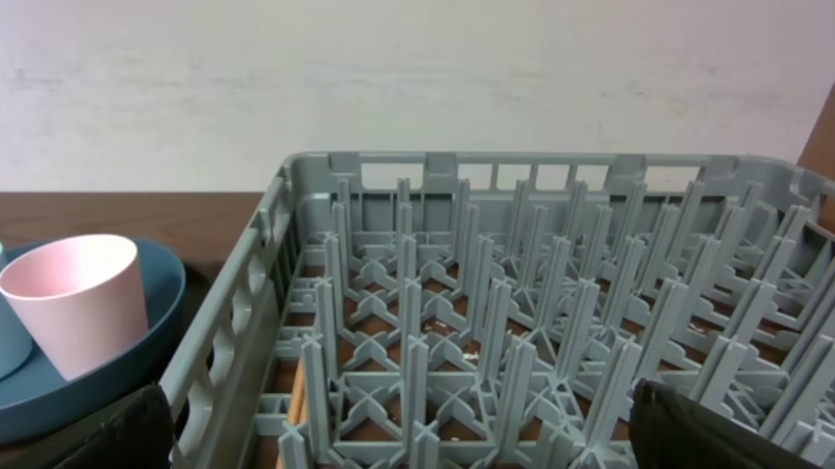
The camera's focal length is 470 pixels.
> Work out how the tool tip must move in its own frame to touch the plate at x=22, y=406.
You'd move 19.9 centimetres left, 10.5 centimetres down and 11.7 centimetres forward.
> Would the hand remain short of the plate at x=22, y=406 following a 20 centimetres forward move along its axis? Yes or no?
No
